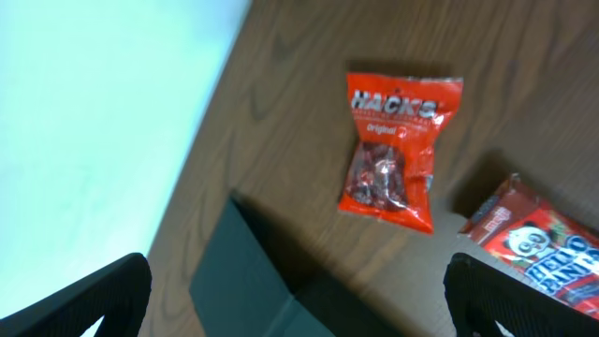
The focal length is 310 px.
If the gripper were to line up with the Hello Panda box at 535,239, would it shift left or right? Tell me briefly.
=> Should be right.
Given the gripper's current pointing direction, how far ahead of the fingertips is the Hello Panda box at 535,239 in mm? No need to be exact. Tell me briefly.
=> Around 128 mm forward.
